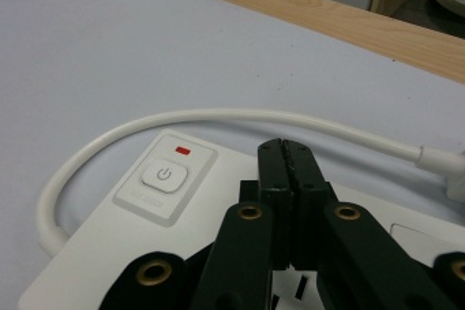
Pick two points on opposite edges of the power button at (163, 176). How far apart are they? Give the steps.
Actual size ~ 1.3 cm
Opposite edges: (158, 190), (170, 161)
Size in the image = sqrt((170 - 158)**2 + (190 - 161)**2) = 31 px
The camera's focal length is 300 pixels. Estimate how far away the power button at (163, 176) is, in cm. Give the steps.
Depth = focal length * actual size / size in the image = 300 * 1.3 / 31 = 12.6 cm
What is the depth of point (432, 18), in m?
1.389
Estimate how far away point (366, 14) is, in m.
0.290
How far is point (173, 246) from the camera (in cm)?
10.3
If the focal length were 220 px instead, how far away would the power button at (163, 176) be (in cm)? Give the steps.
Depth = focal length * actual size / size in the image = 220 * 1.3 / 31 = 9.2 cm
